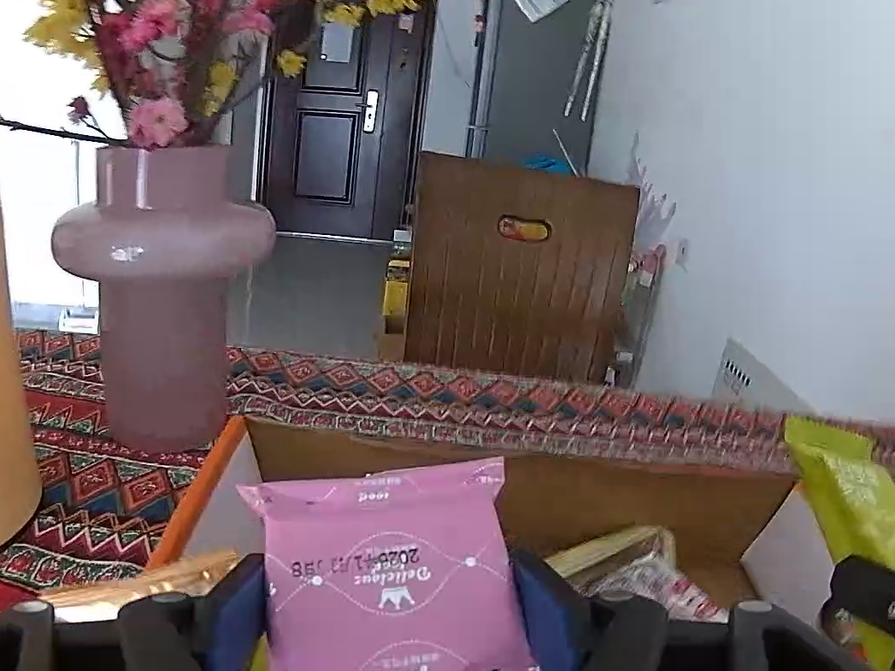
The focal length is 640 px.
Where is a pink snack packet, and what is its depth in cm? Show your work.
Location: (395, 615)
Opposite edges: (268, 620), (519, 610)
Size in the image = √((519 - 268)² + (620 - 610)²) = 251 px
Physical size ≈ 5.3 cm
Depth = focal length × physical size / size in the image = 640 × 5.3 / 251 = 13.5 cm
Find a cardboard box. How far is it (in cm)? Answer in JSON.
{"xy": [556, 503], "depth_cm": 33.4}
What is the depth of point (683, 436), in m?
0.523
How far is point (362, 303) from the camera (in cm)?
325.3
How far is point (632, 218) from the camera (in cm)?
102.9
